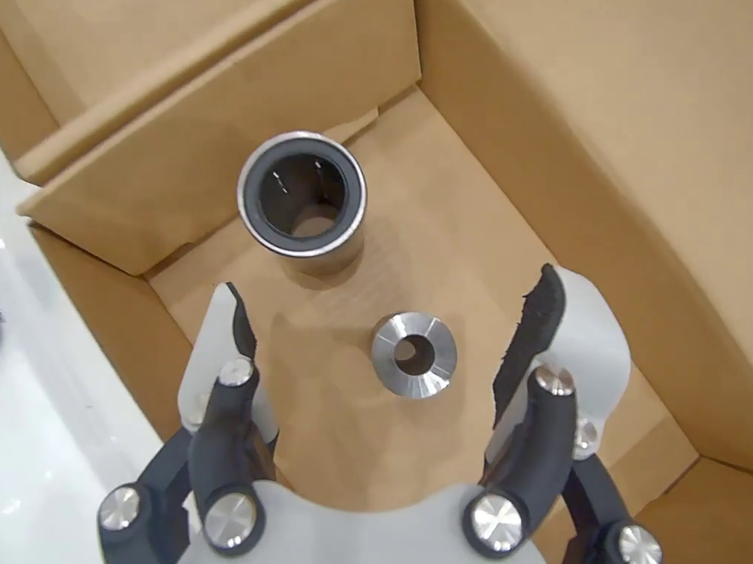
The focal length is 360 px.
Prompt: Tell me how wide the dark-lined metal sleeve seen at (303, 197) is. Measure in cm.
Response: 5.1

Prompt: How far does the small steel collar seen at (413, 357) lie from the point of view of this shot? Measure in cm.
Response: 16.3

Prompt: Estimate the distance from the camera to the dark-lined metal sleeve seen at (303, 197). Measure in cm.
Response: 18.1

Prompt: How far would I have to move to get from the dark-lined metal sleeve seen at (303, 197) to the small steel collar seen at (413, 357) in a straight line? Measure in cm.
Response: 9.6

